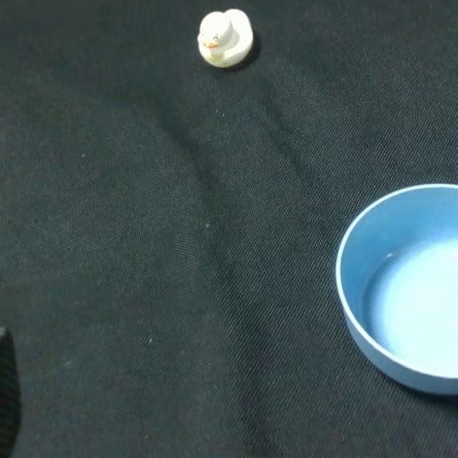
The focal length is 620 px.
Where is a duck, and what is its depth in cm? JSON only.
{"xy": [225, 31], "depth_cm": 49.8}
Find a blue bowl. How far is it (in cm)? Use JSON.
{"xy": [441, 262], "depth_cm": 39.1}
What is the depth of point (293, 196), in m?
0.445
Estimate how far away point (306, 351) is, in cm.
38.3
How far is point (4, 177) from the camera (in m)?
0.501
